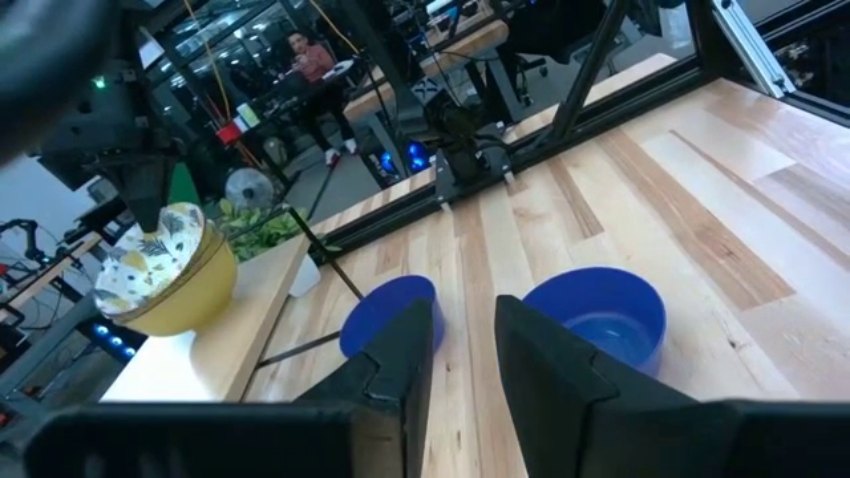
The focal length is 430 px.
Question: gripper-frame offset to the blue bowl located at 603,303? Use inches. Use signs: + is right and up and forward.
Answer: 5.4, -4.5, 8.9

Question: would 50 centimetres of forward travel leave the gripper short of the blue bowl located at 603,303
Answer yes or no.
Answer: No

